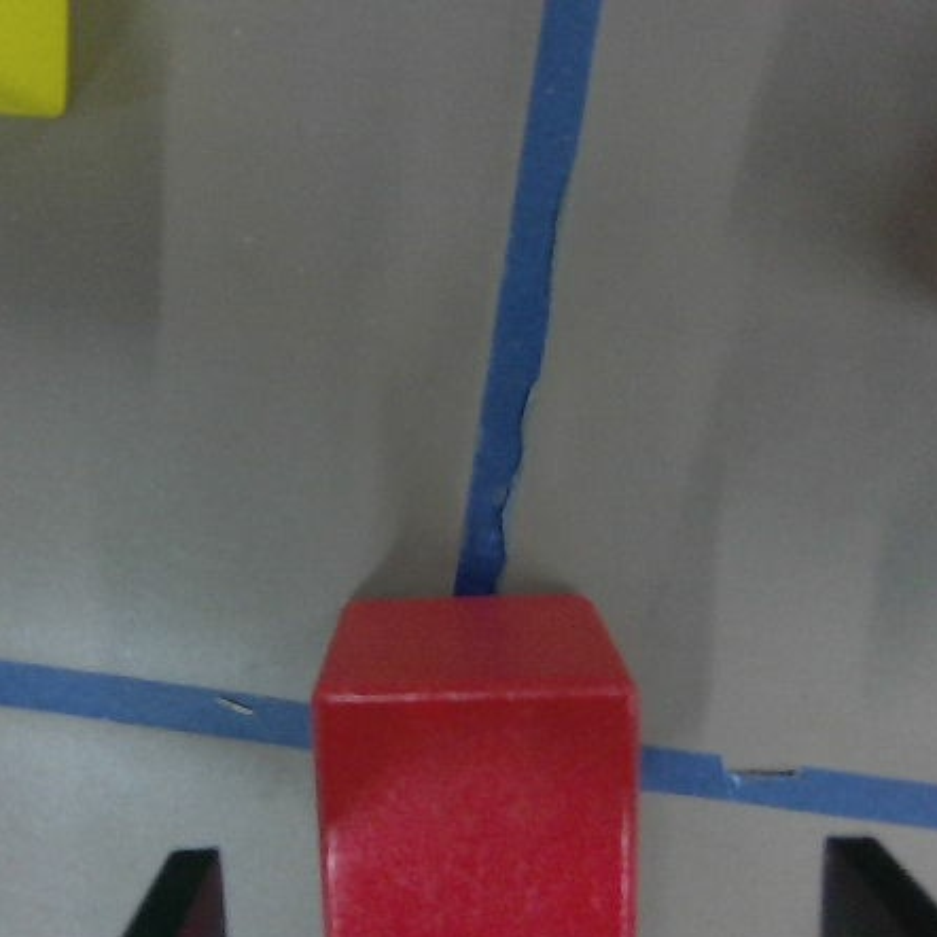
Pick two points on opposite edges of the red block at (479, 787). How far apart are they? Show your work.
Real size ≈ 4.8 cm
Endpoints: (318, 793), (636, 782)
Size in pixels = √((636 − 318)² + (793 − 782)²) = 318 px
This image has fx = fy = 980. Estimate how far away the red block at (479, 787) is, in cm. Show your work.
Depth = focal length × real size / size in pixels = 980 × 4.8 / 318 = 14.8 cm
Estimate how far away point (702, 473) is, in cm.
18.7
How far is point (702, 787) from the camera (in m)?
0.200
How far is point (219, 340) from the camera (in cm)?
18.2
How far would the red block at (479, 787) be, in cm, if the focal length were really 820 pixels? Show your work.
Depth = focal length × real size / size in pixels = 820 × 4.8 / 318 = 12.4 cm
